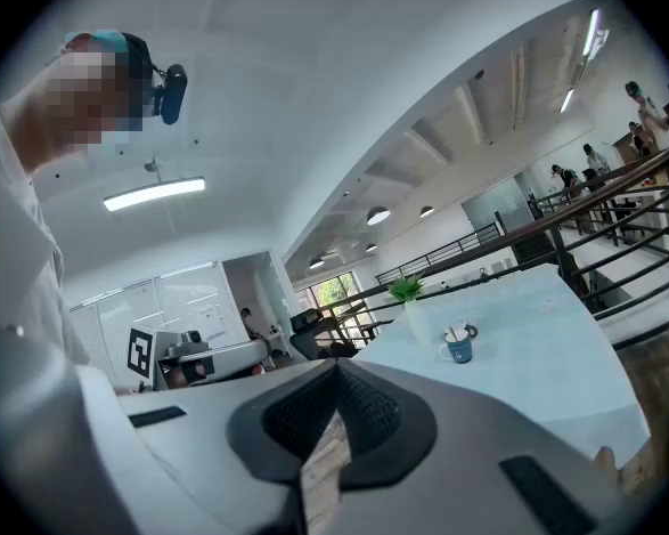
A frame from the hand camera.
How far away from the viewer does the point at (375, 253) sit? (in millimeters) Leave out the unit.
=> 6218
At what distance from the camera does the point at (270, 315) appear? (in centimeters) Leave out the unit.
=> 382.3
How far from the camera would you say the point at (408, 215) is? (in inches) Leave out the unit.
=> 217.1
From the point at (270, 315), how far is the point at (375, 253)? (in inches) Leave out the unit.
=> 164.9
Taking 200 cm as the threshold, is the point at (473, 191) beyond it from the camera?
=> yes
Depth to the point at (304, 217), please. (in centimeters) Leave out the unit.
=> 232.1
